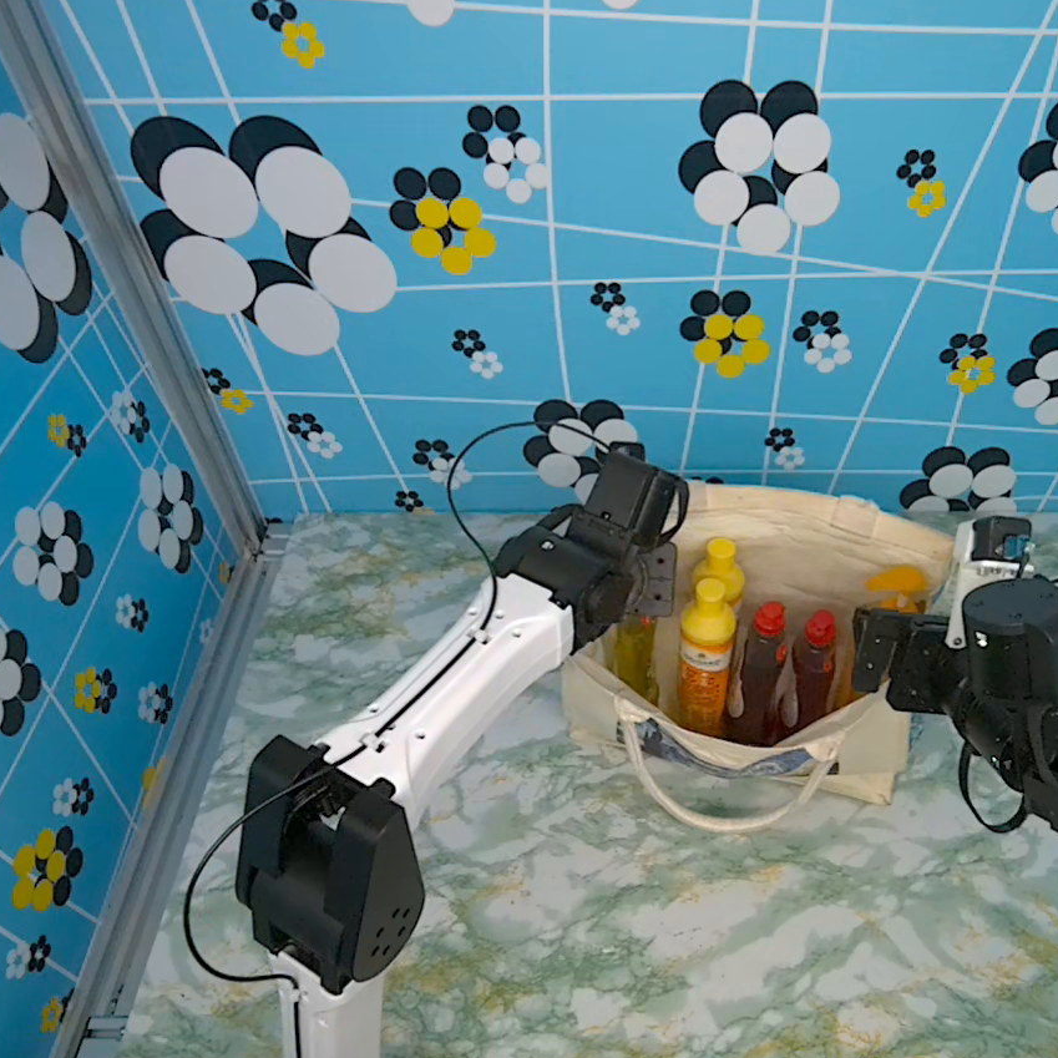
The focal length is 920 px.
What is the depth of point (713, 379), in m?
1.098
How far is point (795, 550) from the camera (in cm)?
91.1
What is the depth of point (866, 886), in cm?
91.8
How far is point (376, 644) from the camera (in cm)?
111.8
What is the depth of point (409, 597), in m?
1.154
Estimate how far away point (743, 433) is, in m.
1.160
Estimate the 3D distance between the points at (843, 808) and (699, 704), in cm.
19.0
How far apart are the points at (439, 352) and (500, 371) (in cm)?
7.4
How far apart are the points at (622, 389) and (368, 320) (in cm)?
30.1
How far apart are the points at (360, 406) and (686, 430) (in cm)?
40.3
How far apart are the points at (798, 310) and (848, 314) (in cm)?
5.7
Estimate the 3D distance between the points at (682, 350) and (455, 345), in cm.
26.3
